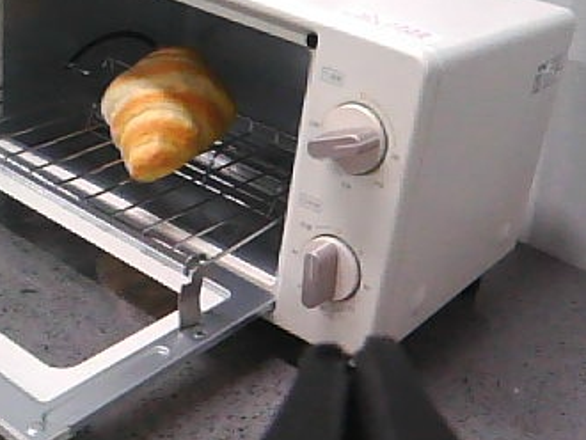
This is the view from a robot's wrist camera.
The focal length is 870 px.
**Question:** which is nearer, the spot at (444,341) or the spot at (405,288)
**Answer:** spot at (405,288)

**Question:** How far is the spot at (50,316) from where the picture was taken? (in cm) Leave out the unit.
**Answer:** 52.6

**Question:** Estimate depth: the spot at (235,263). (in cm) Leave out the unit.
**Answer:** 52.2

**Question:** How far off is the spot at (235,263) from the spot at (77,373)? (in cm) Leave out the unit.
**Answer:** 12.1

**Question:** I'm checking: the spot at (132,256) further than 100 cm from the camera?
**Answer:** no

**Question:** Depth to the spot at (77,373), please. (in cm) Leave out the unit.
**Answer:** 43.6

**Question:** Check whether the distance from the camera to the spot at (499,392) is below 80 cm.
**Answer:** yes

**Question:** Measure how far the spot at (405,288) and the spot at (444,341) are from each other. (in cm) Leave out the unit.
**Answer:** 10.1

